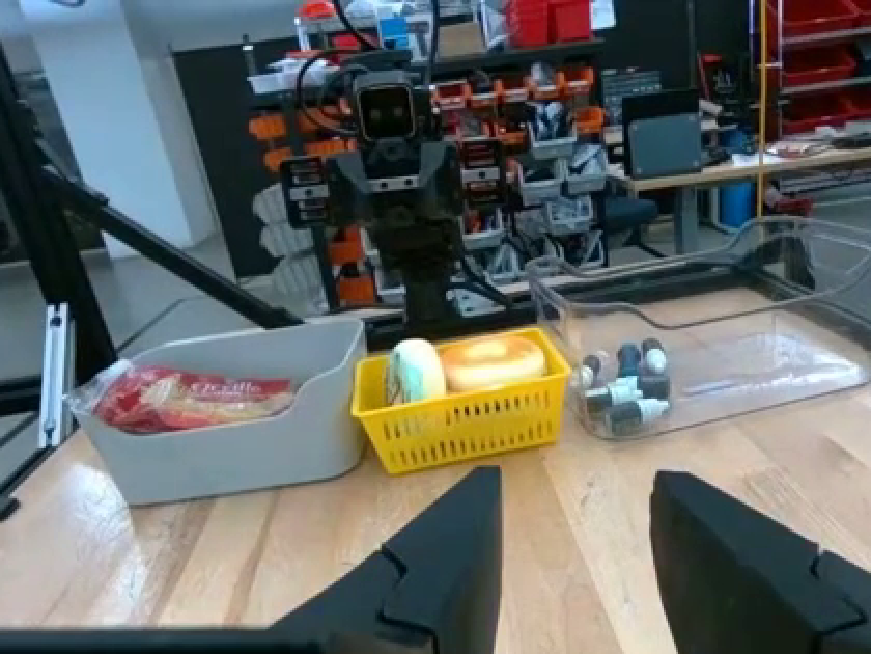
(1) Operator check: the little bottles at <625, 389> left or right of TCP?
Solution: right
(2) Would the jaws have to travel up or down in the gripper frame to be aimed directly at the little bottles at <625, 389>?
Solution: down
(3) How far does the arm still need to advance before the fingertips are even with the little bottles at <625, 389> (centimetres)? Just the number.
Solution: 34.7
